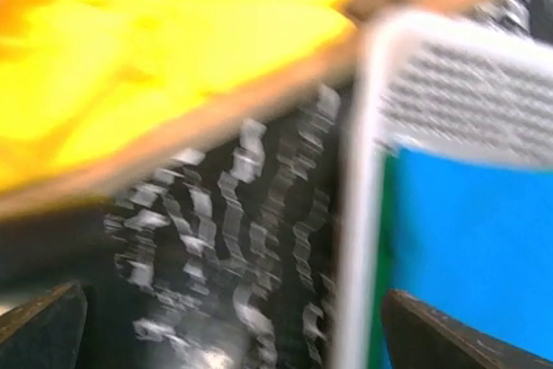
Q1. Which way should the end effector shift to line up with the blue cloth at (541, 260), left or right?
A1. right

Q2. Align with the basket at (463, 89): left or right?
A2. Right, as far as I can tell.

Q3. What is the depth gap between the gripper fingertips and the basket at (463, 89), along the approach direction only?
A3. About 250 millimeters along the axis.

Q4. how far in front of the tool tip is the blue cloth, along the approach
A4. About 116 millimeters along the axis.

